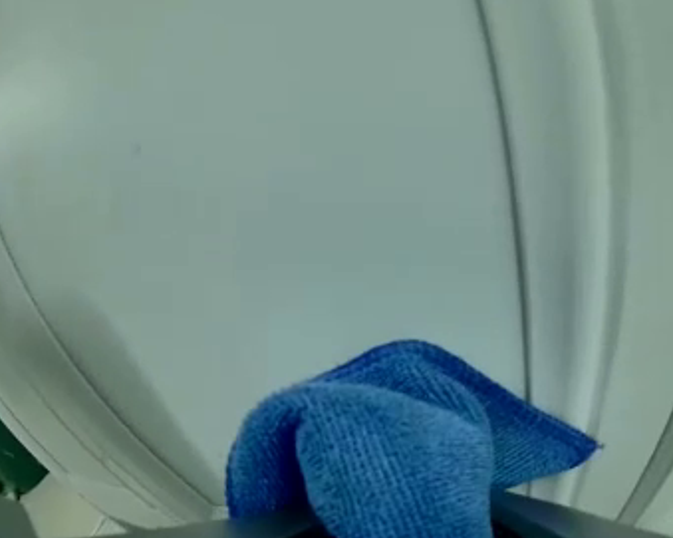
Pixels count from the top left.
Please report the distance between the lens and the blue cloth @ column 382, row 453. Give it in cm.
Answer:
6.3 cm
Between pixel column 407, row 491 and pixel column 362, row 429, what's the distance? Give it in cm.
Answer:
1.9 cm
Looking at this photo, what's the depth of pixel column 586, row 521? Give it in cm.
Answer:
4.0 cm
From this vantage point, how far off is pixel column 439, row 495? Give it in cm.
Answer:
5.4 cm
